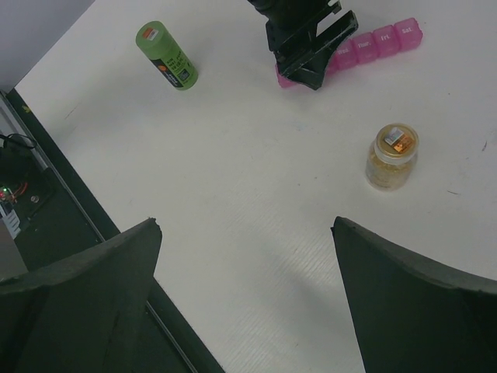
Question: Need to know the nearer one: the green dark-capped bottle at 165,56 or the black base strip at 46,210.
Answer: Going with the green dark-capped bottle.

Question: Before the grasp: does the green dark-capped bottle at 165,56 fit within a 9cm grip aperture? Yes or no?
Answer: Yes

